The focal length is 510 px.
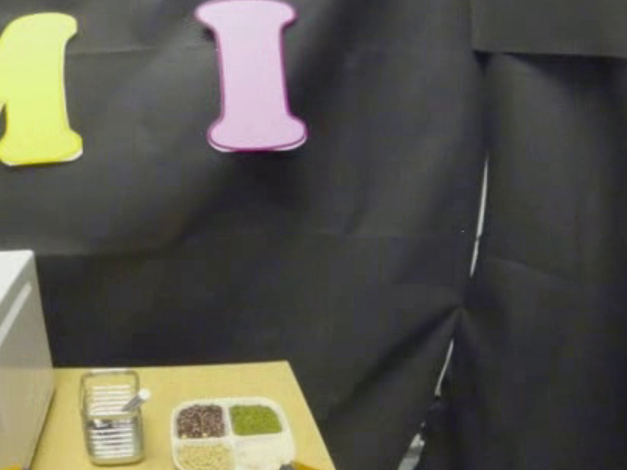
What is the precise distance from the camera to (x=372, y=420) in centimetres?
100.0

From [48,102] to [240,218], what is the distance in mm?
400

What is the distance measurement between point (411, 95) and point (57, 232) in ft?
2.216

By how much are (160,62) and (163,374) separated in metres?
0.584

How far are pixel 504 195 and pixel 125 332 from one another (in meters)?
0.733

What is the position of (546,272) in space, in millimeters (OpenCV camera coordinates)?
(388, 54, 735)

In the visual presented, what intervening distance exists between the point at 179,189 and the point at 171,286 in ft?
0.636

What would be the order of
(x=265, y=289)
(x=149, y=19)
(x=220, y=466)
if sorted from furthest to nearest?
(x=265, y=289)
(x=149, y=19)
(x=220, y=466)

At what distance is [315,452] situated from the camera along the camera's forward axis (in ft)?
1.917

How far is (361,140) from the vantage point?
2.777 ft

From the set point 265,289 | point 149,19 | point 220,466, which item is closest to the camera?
point 220,466

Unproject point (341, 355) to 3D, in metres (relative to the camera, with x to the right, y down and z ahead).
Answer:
(0.064, 0.260, 0.937)

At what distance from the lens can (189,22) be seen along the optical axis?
743mm

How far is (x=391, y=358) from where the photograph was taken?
38.04 inches

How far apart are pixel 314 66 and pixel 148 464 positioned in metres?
0.726

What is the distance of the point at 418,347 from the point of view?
972 millimetres

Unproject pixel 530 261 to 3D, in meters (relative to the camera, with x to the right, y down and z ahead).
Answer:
(0.372, 0.038, 0.767)

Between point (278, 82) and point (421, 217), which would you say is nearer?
point (278, 82)

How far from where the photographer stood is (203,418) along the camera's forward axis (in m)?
0.618

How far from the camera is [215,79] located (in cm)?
76.2

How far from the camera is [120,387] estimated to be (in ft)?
1.893

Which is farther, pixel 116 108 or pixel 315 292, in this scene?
pixel 315 292

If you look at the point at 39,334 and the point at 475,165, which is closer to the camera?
the point at 39,334
